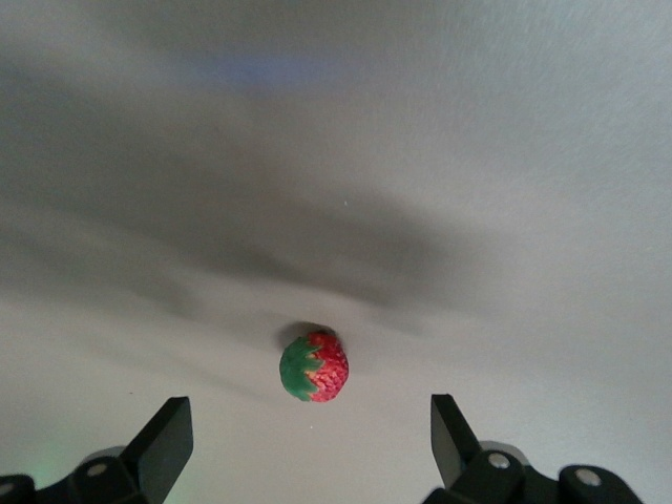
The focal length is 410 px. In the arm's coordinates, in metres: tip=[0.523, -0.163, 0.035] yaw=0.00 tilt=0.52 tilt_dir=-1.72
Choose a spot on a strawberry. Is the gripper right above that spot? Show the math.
Strawberry: at (313, 362)
Where the gripper would land: (322, 324)
Offset right in the picture ≈ -0.003 m
Offset up in the picture ≈ -0.008 m
Picture right, in the arm's axes = (cos(yaw), sin(yaw)) = (cos(0.00), sin(0.00)) = (1.000, 0.000)
Picture up, in the arm's axes = (-sin(yaw), cos(yaw)) = (0.000, 1.000)
Move = offset right × picture right + offset up × picture up = -0.003 × (1.000, 0.000) + (-0.008) × (0.000, 1.000) = (-0.003, -0.008) m
New position = tip + move = (0.523, -0.163) + (-0.003, -0.008) = (0.520, -0.171) m
Distance to move = √((-0.003)² + (-0.008)²) = 0.009 m
Lined up (within 0.02 m)? 0.009 < 0.02, so yes
